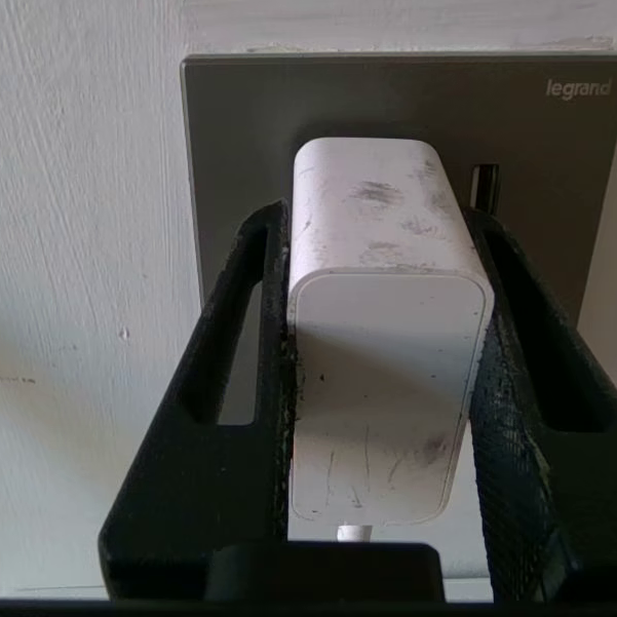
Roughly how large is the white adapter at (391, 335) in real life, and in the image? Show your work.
True size ≈ 7.1 cm
Edge pixels: (391, 140), (391, 524)
Size in pixels = 524 − 140 = 384 px
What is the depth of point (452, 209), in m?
0.112
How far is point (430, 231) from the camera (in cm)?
10.4
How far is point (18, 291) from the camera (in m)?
0.163
